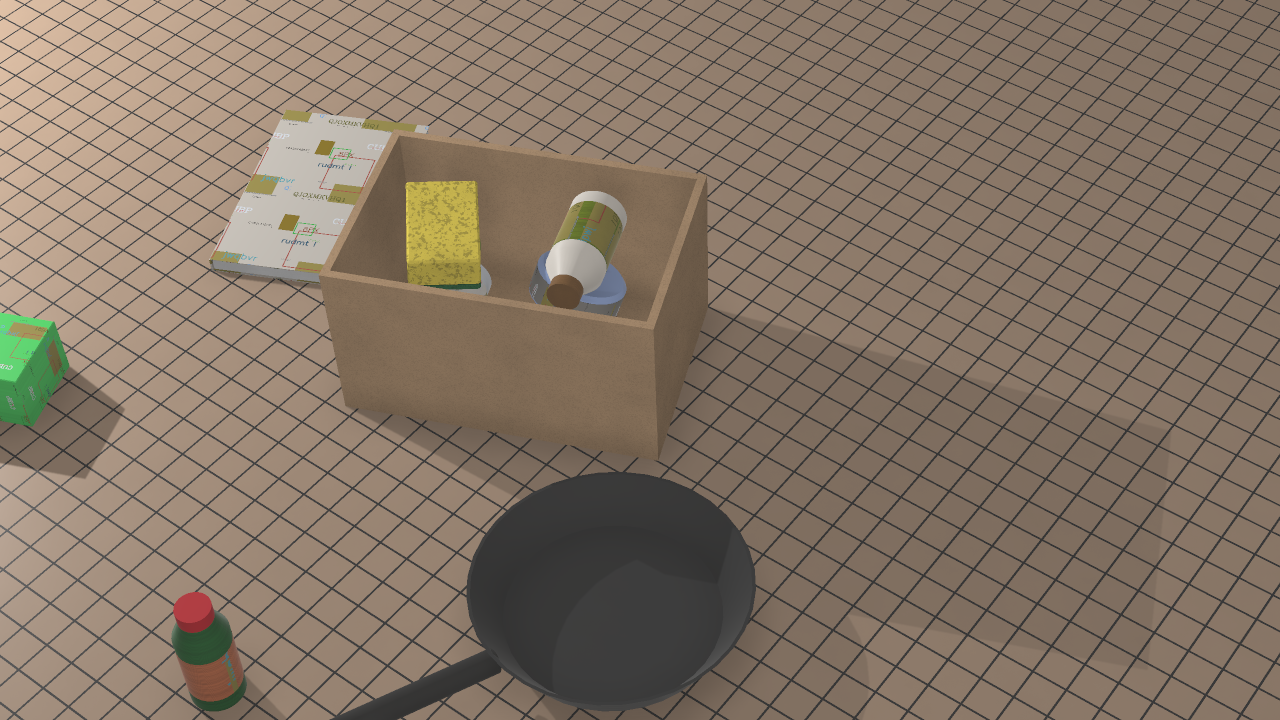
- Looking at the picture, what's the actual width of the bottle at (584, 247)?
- approximately 5 cm
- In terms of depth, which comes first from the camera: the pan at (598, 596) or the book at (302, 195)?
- the pan
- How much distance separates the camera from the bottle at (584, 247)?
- approximately 176 cm
